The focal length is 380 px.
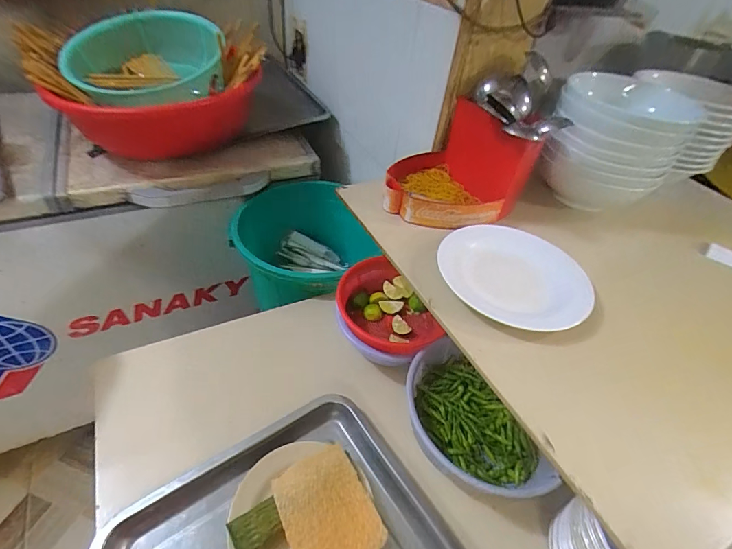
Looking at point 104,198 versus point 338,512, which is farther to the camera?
point 104,198

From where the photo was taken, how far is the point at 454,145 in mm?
640

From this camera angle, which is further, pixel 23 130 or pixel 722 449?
pixel 23 130

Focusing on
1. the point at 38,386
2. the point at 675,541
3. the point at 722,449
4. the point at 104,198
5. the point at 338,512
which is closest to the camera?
the point at 675,541

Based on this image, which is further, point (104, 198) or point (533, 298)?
point (104, 198)

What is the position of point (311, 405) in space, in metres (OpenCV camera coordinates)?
(-0.082, 0.196, 0.574)

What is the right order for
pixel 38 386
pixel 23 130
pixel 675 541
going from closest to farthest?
pixel 675 541
pixel 23 130
pixel 38 386

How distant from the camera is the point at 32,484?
111.7cm

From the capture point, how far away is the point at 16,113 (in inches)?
35.92

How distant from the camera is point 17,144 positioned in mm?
842

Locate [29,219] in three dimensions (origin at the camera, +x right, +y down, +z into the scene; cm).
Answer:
(-63.8, -10.4, 72.9)

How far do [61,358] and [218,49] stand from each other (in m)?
0.858

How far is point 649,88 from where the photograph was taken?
584 millimetres

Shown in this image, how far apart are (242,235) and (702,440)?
0.894 meters

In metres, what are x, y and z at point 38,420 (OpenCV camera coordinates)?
(-0.893, 0.397, 1.046)

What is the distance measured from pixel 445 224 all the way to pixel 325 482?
390 millimetres

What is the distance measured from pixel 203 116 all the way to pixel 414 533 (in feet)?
2.596

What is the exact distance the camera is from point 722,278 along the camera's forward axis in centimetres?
57.1

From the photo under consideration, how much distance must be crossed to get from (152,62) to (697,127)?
103.7 cm

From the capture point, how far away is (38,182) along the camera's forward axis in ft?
2.476

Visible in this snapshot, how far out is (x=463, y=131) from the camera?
0.630 metres

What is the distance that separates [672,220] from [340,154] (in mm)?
751

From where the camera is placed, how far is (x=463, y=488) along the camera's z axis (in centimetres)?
52.3
